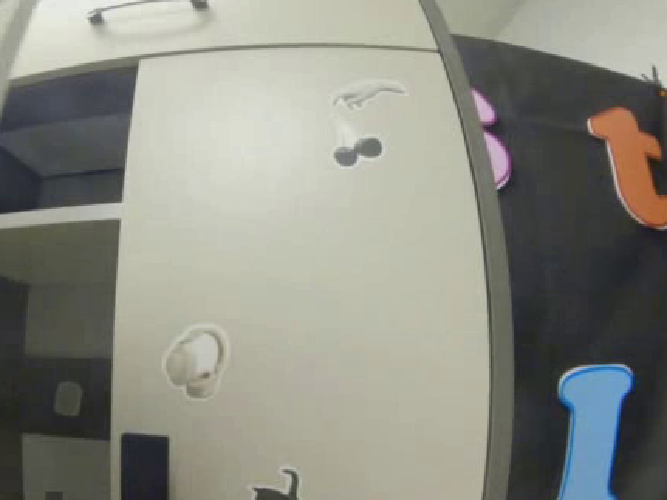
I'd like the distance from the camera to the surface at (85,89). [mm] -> 418
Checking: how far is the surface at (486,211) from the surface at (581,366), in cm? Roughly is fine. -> 51
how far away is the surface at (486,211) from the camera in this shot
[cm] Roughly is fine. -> 36
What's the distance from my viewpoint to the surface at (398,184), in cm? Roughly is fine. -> 36
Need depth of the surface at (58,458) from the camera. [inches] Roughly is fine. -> 21
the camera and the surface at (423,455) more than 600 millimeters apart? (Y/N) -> N
